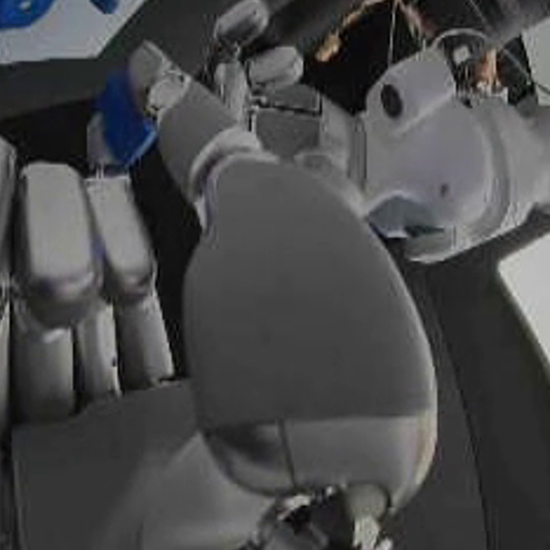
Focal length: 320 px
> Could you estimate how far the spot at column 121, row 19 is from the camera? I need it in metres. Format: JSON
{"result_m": 0.222}
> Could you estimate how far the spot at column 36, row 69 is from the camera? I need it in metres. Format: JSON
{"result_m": 0.202}
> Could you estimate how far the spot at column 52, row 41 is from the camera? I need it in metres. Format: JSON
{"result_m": 0.176}
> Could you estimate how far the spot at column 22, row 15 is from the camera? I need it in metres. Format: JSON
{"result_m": 0.105}
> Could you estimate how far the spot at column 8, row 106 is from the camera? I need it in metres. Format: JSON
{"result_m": 0.217}
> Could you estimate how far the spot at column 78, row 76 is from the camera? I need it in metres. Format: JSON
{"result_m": 0.275}
